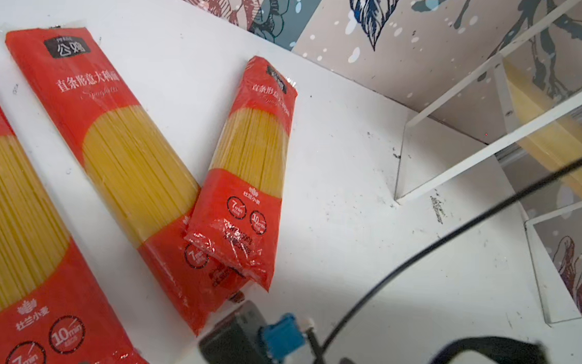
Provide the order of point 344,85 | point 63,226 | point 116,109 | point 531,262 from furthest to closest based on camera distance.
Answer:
point 531,262 > point 344,85 > point 116,109 > point 63,226

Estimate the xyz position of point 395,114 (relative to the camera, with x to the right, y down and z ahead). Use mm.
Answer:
(180, -117, 694)

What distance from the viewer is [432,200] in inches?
23.97

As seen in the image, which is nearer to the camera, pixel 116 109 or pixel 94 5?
pixel 116 109

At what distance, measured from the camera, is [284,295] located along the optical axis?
34.3 centimetres

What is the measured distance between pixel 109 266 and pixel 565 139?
562mm

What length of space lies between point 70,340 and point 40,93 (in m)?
0.197

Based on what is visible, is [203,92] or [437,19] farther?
[437,19]

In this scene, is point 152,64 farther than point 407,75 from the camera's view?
No

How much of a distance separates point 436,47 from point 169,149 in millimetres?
563

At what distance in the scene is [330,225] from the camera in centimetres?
43.4

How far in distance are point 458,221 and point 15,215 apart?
0.608 metres

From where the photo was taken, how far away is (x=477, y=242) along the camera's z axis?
622mm

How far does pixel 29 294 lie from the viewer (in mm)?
188

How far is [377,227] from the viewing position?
1.596 ft

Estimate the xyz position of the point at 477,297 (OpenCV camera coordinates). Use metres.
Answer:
(0.241, 0.145, 0.543)

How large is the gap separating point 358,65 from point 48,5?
52.4cm

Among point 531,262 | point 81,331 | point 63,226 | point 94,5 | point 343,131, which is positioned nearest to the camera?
point 81,331

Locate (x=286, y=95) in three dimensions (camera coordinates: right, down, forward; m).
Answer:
(-0.010, -0.107, 0.467)

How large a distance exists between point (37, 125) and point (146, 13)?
23.0 cm

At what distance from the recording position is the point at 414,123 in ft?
2.260

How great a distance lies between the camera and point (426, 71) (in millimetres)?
733

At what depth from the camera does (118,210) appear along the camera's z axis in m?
0.259
